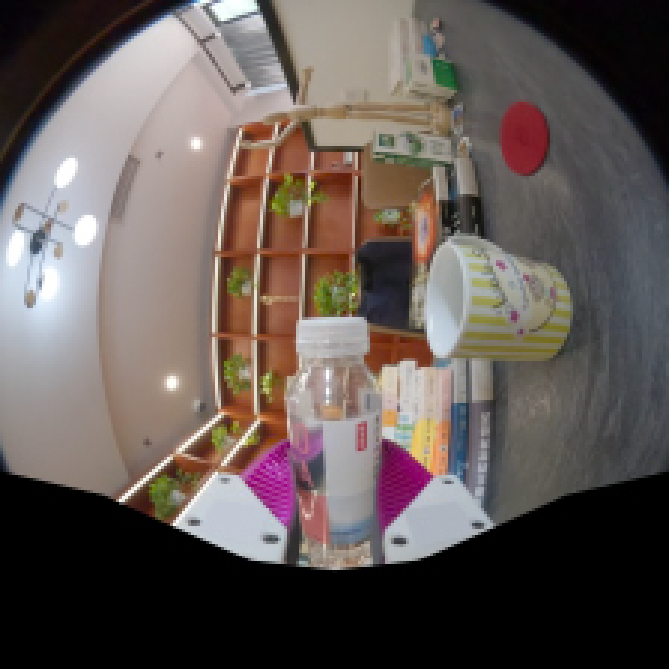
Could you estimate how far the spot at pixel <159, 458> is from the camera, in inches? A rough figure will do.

60 in.

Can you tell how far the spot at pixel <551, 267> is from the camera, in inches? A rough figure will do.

Its depth is about 5 in.

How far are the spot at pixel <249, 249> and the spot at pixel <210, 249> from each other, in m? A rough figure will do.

About 0.43 m, straight-line.

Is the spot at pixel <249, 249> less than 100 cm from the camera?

Nope

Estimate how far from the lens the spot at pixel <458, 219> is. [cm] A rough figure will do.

Looks like 28 cm.

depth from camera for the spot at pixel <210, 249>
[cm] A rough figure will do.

I'd say 238 cm.

